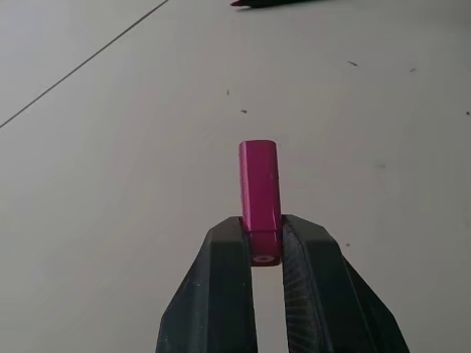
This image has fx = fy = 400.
Q1. Tell me how far into the scene the cap sits, measured from the camera.
A1. about 4 inches

